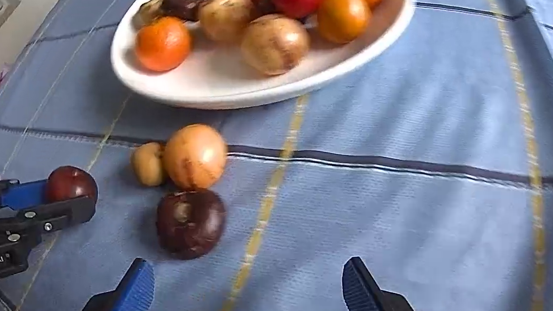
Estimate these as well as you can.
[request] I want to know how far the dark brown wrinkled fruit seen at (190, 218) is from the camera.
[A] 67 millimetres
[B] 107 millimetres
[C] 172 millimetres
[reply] [C] 172 millimetres
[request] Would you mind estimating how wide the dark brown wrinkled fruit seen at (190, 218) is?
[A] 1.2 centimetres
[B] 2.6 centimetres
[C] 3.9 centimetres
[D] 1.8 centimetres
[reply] [C] 3.9 centimetres
